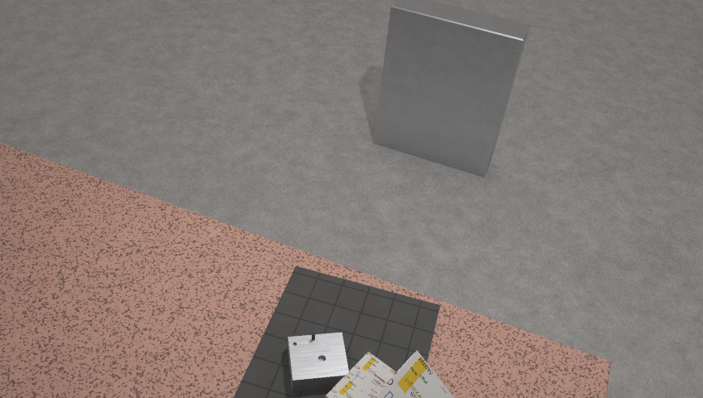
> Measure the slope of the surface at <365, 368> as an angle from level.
0 degrees
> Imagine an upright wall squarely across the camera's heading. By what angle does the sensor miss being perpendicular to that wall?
47 degrees
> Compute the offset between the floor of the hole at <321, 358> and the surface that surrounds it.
0.7 cm
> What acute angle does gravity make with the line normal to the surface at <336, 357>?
0 degrees
